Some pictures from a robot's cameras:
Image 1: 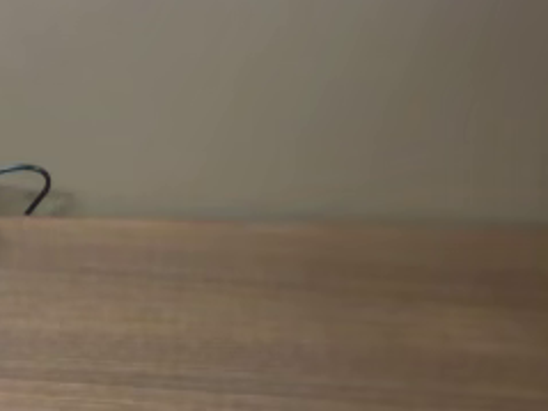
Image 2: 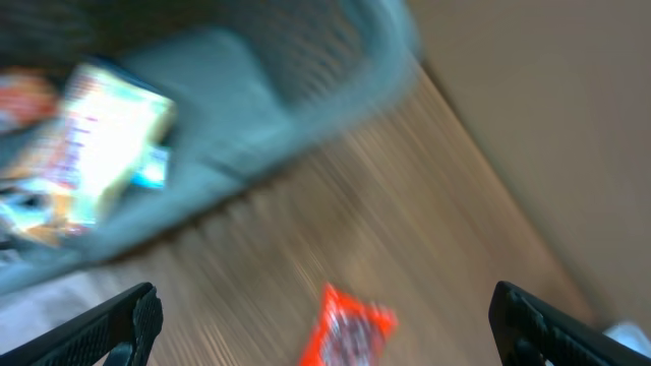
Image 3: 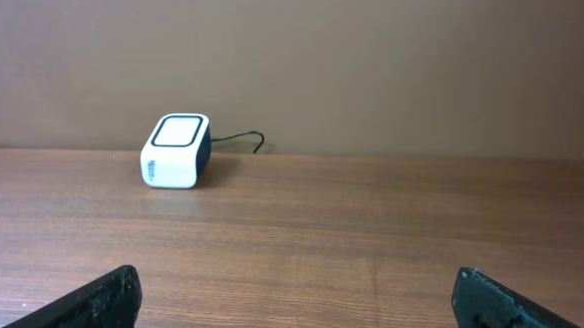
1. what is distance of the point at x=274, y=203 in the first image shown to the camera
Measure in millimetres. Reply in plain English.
Close to 642 millimeters.
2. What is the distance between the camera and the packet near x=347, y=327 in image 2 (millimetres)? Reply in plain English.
460 millimeters, roughly.
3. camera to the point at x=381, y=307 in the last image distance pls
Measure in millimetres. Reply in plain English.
307 millimeters, roughly.
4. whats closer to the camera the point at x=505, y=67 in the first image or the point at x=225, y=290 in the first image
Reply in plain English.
The point at x=225, y=290 in the first image is nearer.
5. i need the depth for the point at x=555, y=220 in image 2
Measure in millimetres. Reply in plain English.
It's about 540 millimeters away.
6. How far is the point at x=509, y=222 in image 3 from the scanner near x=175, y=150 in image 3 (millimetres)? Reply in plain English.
I get 484 millimeters.
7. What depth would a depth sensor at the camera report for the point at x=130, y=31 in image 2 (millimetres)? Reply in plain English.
The depth is 402 millimeters.
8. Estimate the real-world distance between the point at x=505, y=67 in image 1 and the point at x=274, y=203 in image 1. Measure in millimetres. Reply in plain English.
The distance is about 204 millimeters.
